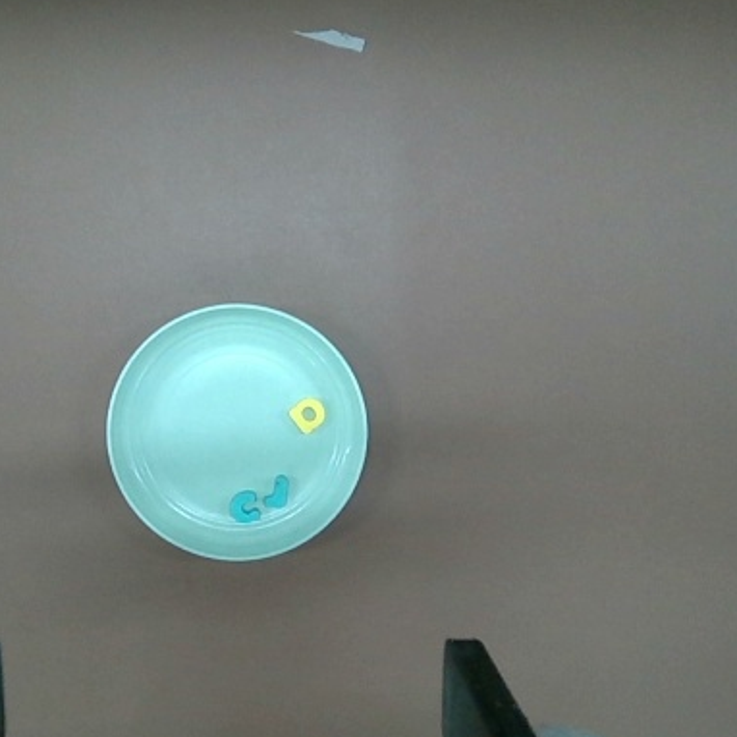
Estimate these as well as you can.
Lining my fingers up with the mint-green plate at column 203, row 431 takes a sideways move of 4.4 cm to the left.
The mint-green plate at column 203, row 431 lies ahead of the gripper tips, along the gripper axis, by 42.5 cm.
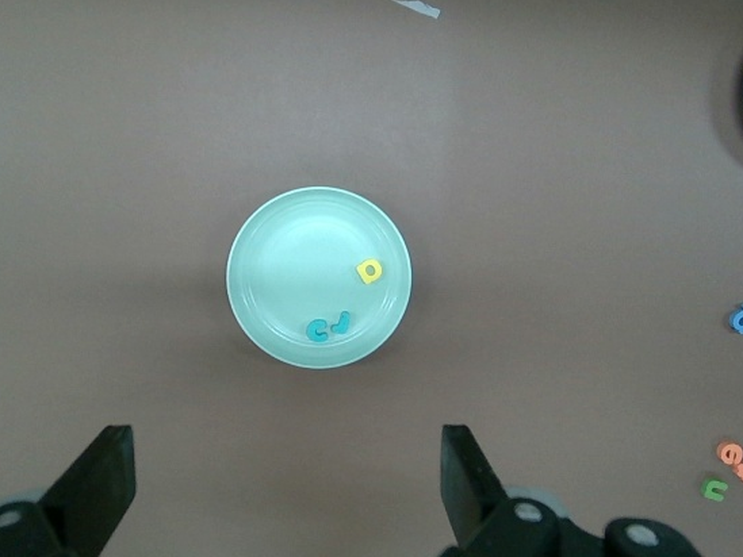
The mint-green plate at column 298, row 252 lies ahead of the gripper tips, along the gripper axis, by 41.9 cm.
